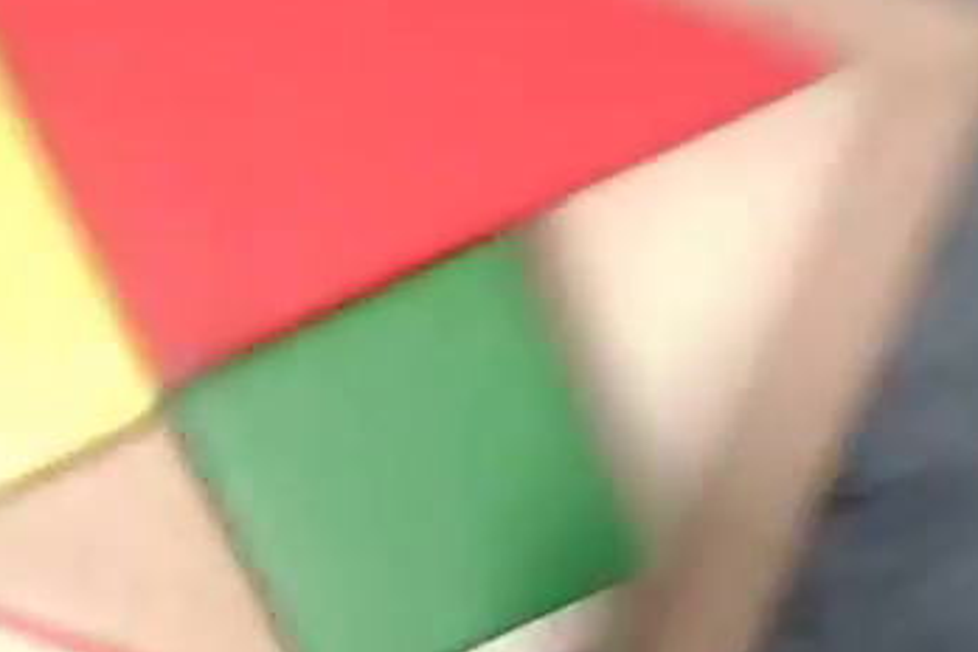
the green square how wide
For the green square, the width is 3.7 cm.
